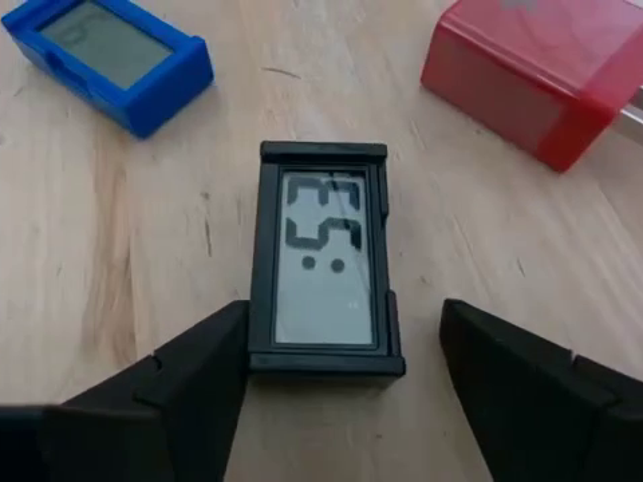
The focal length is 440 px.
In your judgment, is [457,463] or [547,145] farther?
[547,145]

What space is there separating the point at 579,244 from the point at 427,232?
0.04 meters

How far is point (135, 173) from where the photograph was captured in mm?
124

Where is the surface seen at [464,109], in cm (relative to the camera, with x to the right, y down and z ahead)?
(4.4, -4.1, 13.7)

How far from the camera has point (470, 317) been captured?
94 millimetres

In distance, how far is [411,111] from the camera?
0.462 ft

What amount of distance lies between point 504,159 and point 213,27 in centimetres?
10.8

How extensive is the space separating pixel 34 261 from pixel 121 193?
2.9 cm

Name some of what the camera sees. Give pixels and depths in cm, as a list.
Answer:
- small black display clock (323, 261): 9.9 cm
- blue clock (109, 54): 12.6 cm
- red plug charger (544, 74): 11.3 cm

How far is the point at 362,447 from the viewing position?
9.6 cm

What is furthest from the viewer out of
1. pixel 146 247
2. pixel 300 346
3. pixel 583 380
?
pixel 146 247

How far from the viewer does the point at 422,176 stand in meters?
0.13

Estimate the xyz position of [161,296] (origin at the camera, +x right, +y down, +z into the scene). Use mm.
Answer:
(-40, 14, 107)

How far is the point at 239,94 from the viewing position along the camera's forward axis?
139 millimetres

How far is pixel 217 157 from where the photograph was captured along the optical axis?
0.420ft

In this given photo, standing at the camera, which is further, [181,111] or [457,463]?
[181,111]

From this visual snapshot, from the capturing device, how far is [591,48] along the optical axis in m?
0.12

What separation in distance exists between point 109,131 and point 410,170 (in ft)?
0.30
